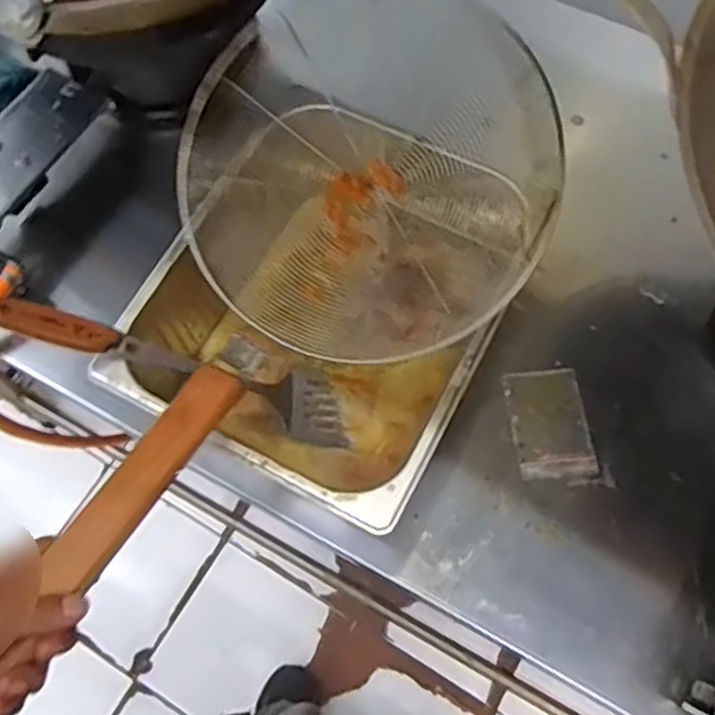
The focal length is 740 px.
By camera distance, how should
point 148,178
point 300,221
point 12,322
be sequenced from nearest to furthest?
1. point 12,322
2. point 300,221
3. point 148,178

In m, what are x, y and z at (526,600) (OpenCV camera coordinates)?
(0.147, 0.210, 0.644)

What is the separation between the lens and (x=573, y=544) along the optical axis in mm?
658

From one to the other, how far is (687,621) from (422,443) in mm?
299

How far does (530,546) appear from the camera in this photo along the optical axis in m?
0.659

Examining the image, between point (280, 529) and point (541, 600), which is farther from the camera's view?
point (280, 529)

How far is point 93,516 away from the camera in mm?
451

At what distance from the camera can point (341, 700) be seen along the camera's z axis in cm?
138.6

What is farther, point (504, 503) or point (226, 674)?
point (226, 674)

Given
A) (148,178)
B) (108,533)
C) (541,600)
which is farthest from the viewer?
(148,178)

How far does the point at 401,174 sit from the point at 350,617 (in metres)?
1.057

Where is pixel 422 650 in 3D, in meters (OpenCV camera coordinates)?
(0.125, 0.558, 1.418)

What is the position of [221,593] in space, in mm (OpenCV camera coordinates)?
(-273, 473, 1481)

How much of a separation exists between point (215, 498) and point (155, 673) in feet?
1.131

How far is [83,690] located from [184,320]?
3.473 ft

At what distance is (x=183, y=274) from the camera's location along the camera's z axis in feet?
2.008

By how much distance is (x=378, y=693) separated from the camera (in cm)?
138.5

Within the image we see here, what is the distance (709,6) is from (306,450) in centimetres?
46.0

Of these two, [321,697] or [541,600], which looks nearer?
[541,600]

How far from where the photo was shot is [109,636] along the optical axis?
4.684ft

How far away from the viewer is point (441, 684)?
1.410 metres

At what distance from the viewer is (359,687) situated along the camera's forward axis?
1.399 meters

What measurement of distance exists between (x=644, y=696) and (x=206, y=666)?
3.371 ft
